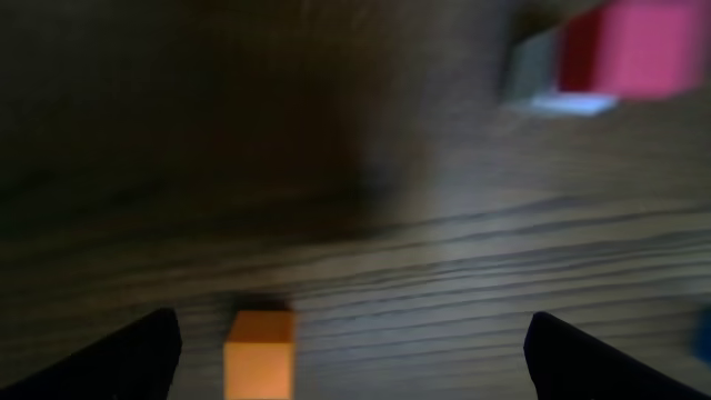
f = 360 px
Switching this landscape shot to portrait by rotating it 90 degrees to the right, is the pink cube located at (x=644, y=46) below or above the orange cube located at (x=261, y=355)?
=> Below.
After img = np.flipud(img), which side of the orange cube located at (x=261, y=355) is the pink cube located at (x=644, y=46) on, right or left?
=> Right.
